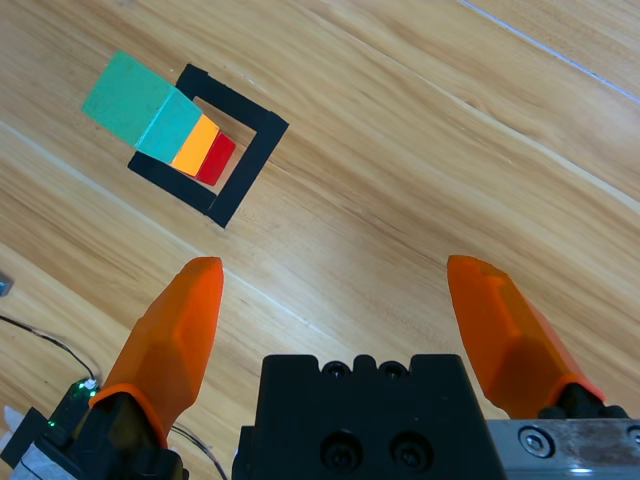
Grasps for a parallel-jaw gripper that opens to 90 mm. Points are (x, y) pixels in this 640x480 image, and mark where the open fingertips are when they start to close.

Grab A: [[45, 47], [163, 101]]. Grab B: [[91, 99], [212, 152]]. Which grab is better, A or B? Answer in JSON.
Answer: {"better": "B", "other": "finger_hits_object"}

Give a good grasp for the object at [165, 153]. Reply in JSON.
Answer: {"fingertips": [[128, 151], [176, 78]]}

